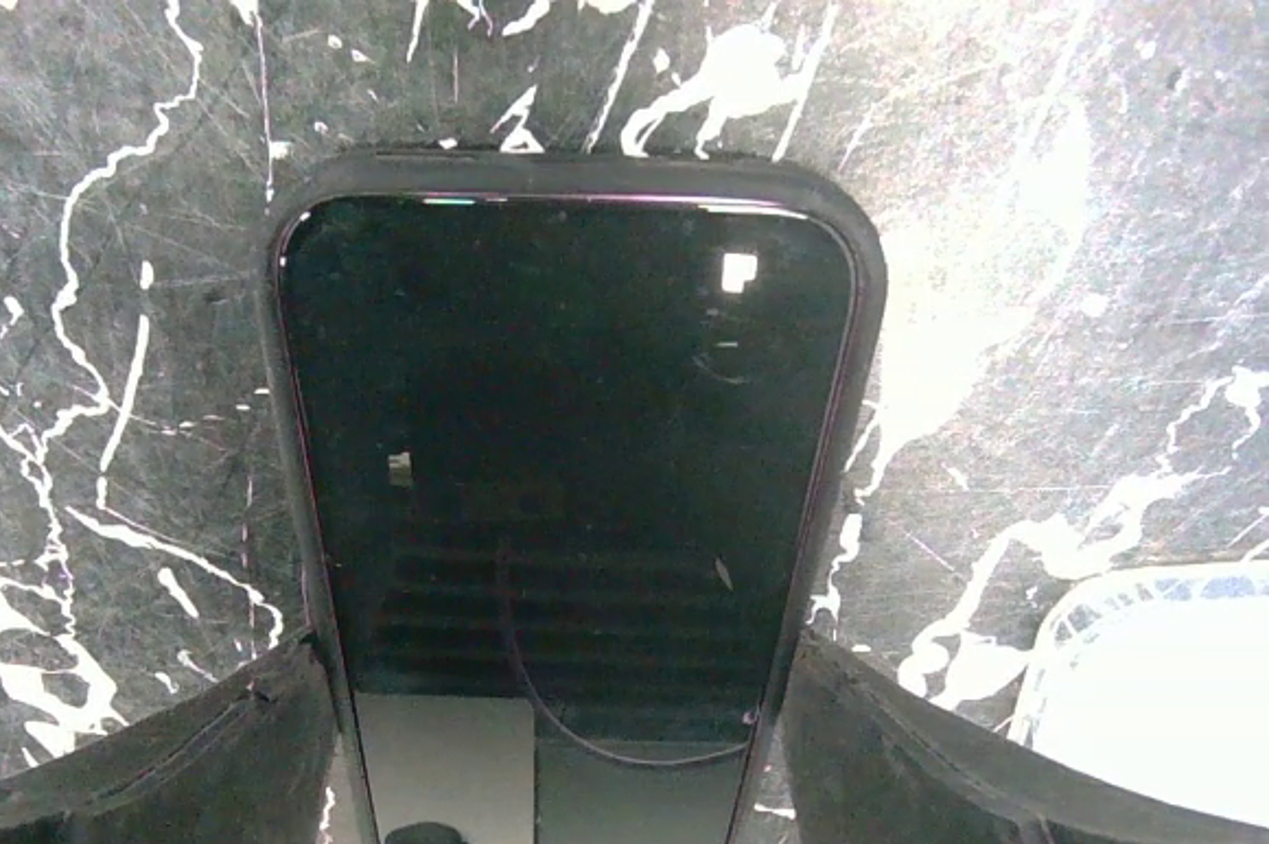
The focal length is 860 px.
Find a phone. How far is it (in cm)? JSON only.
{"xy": [572, 377], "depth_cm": 10.7}
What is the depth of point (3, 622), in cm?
15.2
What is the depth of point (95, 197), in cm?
10.7
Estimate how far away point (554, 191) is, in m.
0.095
